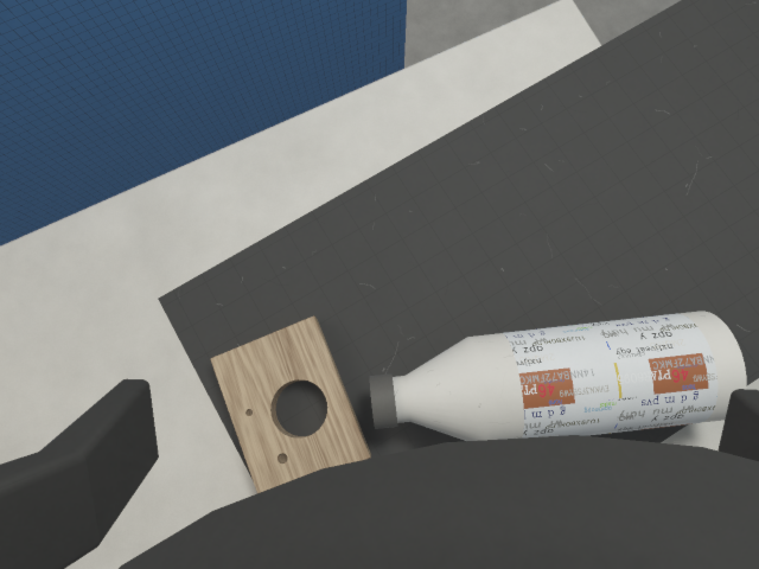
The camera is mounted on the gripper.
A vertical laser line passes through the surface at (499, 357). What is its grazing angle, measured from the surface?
59°
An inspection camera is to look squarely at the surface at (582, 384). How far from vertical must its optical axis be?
5°
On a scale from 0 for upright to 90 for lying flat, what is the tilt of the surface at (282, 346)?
90°
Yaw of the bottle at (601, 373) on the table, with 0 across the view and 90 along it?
6°
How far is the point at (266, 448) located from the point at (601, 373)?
8 in
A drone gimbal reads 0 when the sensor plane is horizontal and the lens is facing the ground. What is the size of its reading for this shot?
12°
